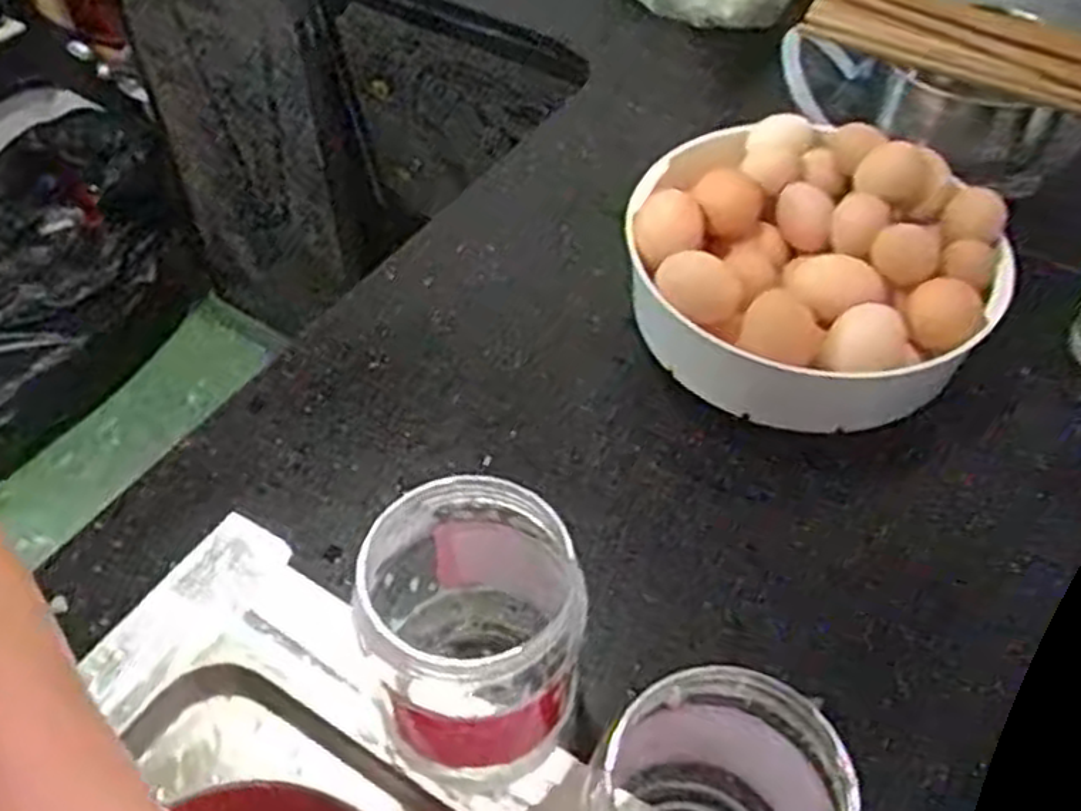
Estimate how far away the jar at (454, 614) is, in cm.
42.6
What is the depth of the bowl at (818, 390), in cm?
58.8
